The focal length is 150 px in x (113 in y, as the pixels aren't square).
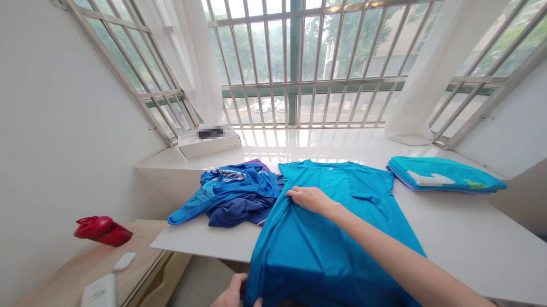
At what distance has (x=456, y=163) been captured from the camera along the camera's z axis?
1.636 feet

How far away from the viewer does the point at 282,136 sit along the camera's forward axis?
1343mm

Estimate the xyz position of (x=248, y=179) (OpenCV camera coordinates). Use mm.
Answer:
(-86, 117, 496)

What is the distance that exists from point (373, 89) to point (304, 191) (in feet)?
3.421

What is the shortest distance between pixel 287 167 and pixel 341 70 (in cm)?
88.6

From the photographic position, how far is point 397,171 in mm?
521

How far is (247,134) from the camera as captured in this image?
1.387m

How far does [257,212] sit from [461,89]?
1.234m

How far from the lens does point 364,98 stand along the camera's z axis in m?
1.000

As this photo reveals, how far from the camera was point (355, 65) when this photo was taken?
874 mm

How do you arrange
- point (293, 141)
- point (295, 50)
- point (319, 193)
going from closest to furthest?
point (319, 193)
point (295, 50)
point (293, 141)

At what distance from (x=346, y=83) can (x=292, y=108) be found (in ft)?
1.345

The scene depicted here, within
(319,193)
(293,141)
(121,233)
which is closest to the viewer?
(319,193)

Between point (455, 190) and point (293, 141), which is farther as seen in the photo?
point (293, 141)

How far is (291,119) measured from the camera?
1223 millimetres

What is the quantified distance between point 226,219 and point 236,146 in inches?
26.55

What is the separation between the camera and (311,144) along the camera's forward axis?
136.6 centimetres

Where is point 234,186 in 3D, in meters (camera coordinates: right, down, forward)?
(-0.125, 0.139, 0.470)

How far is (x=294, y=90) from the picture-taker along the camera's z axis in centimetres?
106.6

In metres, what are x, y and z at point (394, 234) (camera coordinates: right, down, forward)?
(0.290, 0.255, 0.349)

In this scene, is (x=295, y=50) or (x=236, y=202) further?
(x=295, y=50)

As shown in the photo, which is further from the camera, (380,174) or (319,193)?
(380,174)

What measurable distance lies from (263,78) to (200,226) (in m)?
1.149
